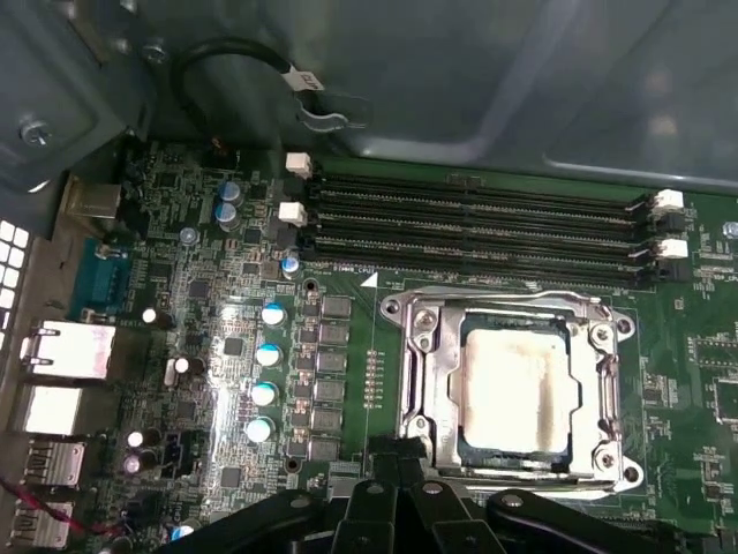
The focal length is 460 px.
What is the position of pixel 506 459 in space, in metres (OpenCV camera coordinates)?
(0.051, 0.065, 0.167)

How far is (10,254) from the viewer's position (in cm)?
13.5

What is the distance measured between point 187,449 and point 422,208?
12.8cm

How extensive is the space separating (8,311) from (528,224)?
18.7 cm

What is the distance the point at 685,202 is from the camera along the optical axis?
0.202 metres

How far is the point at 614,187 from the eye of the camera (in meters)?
0.199

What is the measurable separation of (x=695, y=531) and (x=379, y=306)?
0.146 m

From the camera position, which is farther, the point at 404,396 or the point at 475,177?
the point at 475,177

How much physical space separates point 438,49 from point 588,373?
0.129m

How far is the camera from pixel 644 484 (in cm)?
17.3

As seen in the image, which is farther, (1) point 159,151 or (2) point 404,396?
(1) point 159,151

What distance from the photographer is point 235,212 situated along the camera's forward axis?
7.03 inches

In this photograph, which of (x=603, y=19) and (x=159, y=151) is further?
(x=159, y=151)

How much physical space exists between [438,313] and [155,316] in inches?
4.14

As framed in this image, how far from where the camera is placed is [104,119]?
132 millimetres

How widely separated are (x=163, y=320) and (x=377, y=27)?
12.4cm

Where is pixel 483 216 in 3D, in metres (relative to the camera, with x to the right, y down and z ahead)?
(0.048, -0.028, 0.191)

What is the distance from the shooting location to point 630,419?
0.178 meters

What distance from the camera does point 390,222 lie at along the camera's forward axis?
0.622 ft

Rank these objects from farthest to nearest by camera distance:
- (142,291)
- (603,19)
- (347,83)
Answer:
(142,291) → (347,83) → (603,19)

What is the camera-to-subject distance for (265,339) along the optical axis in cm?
17.6

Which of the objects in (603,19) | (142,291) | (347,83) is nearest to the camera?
(603,19)

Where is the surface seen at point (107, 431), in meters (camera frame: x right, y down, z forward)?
(-0.093, 0.053, 0.161)
